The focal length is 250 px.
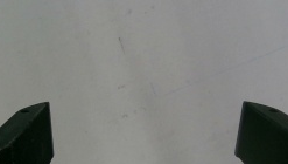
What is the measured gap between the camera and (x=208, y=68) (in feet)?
0.800

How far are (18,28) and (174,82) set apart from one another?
0.159m

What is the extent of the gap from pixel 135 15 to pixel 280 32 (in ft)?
0.438

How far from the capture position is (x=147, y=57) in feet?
0.796

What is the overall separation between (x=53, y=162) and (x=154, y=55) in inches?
5.58

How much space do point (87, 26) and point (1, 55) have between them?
0.090 m

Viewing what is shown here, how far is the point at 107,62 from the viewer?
9.50 inches

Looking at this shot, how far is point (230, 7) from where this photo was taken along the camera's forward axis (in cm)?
24.7

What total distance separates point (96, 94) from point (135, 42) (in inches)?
2.41

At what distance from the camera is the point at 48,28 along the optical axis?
0.241m

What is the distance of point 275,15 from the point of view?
0.814ft

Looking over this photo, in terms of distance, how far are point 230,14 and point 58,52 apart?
0.164m

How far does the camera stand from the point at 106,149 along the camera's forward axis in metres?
0.237

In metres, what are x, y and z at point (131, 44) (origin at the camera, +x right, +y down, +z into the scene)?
(-0.013, -0.035, 0.243)

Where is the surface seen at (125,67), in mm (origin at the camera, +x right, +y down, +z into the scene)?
(-18, -14, 241)

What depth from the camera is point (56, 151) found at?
23.6 centimetres

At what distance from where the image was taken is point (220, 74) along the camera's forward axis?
0.801 ft

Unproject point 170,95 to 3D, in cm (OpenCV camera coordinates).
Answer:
(2.5, 1.3, 24.2)
